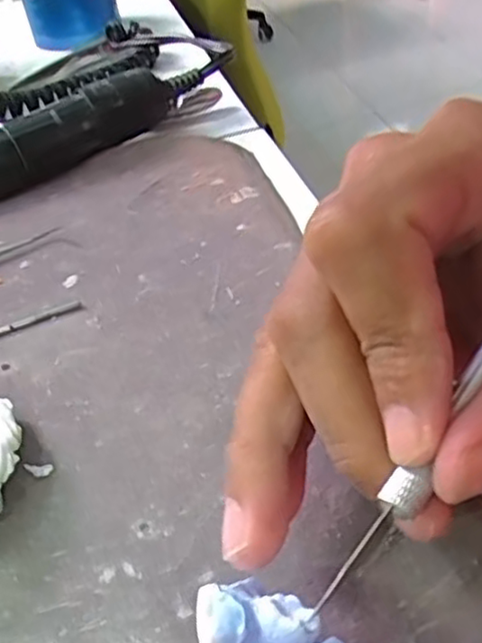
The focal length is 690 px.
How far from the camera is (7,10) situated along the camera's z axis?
561 mm

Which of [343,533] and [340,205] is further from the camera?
[343,533]

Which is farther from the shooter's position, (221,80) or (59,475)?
(221,80)

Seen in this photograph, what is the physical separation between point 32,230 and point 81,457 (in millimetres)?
125

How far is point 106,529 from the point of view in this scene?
17.4 centimetres

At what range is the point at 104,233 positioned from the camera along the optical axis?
0.922 ft

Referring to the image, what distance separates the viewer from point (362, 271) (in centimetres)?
12.2

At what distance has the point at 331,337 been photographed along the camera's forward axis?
0.14 metres

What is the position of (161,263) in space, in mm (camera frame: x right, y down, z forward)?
(-30, -21, 263)

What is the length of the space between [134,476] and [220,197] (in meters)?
0.14

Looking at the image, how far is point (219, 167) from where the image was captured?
0.31 meters

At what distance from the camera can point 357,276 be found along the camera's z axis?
122 mm

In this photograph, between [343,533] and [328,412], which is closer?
[328,412]

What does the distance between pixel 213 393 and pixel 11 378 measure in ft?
0.22

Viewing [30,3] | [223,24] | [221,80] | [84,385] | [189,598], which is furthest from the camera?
[223,24]

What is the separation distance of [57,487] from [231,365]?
63mm

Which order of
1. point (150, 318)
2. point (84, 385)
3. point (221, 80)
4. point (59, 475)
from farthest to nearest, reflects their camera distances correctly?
point (221, 80)
point (150, 318)
point (84, 385)
point (59, 475)

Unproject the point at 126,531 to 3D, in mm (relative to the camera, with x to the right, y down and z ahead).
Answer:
(-29, 54, 172)

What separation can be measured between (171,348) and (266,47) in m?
2.48

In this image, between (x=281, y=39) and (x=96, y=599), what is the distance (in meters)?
2.60

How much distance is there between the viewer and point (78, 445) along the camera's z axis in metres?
0.20

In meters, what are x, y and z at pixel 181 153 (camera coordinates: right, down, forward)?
(-0.027, -0.076, 0.328)

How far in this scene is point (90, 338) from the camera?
23.3cm
